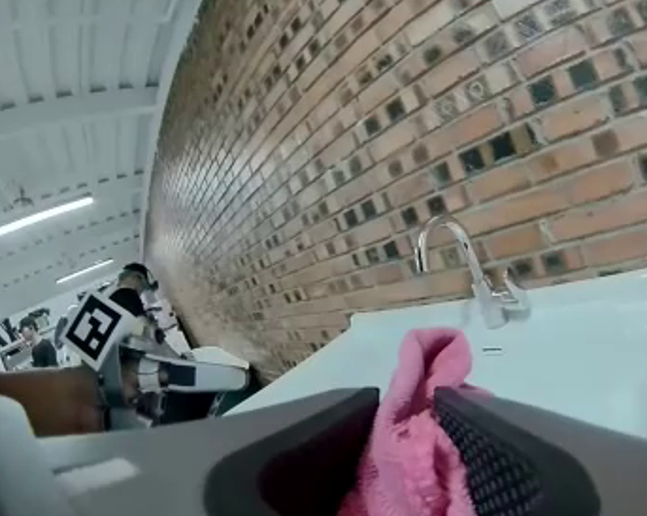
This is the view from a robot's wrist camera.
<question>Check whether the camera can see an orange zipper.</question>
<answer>Nope.</answer>
